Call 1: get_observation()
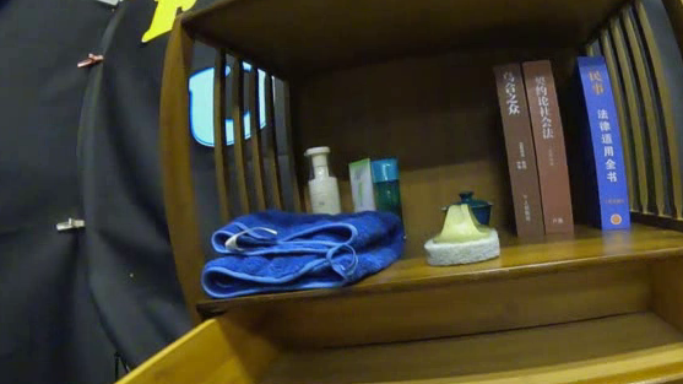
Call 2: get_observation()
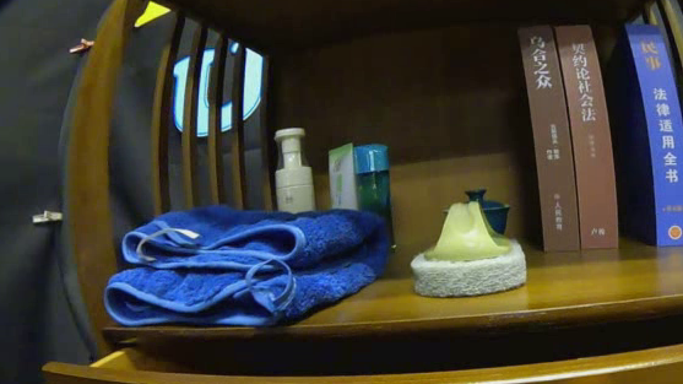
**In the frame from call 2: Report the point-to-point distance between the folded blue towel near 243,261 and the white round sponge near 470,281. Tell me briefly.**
About 13.3cm, straight-line.

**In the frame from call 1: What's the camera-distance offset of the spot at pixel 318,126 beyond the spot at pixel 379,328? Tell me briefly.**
Estimated 29.1cm.

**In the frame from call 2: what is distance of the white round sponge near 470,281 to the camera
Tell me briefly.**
Roughly 20.8cm.

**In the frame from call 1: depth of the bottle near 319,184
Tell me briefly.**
About 59.3cm from the camera.

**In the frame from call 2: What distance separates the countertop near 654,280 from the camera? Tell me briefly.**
About 17.1cm from the camera.

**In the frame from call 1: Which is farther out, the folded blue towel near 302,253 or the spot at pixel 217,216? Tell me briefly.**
It would be the spot at pixel 217,216.

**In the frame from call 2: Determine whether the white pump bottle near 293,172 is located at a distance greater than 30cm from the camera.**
Yes

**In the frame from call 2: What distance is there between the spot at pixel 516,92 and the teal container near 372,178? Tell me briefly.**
The distance is about 24.7cm.

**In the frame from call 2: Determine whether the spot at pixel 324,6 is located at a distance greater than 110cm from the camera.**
No

